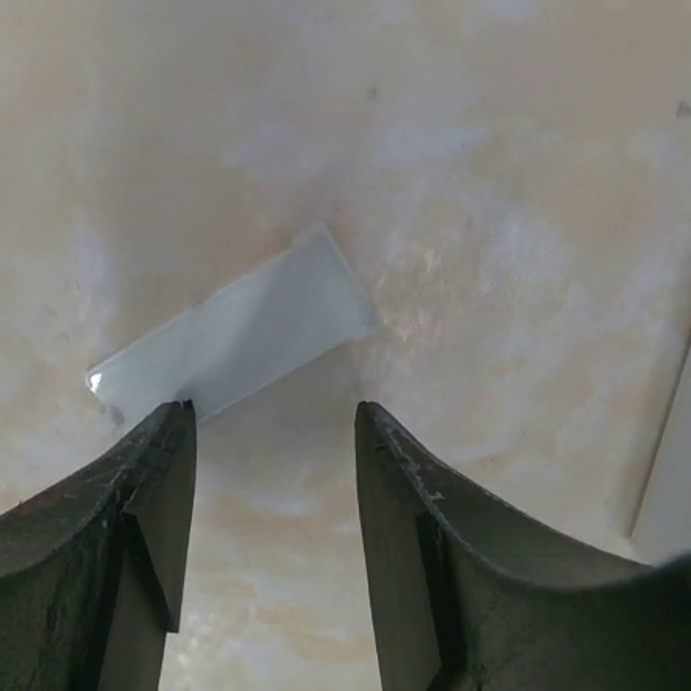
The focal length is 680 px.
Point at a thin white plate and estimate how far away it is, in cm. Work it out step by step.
Position in the image: (295, 309)
Opposite edges: (118, 423), (351, 273)
Apparent span = sqrt((351 - 118)**2 + (423 - 273)**2) = 277 px
Actual span ~ 6.1 cm
Depth = focal length * actual span / apparent span = 680 * 6.1 / 277 = 15.0 cm
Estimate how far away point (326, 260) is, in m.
0.142
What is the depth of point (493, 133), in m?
0.135
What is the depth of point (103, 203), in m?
0.134
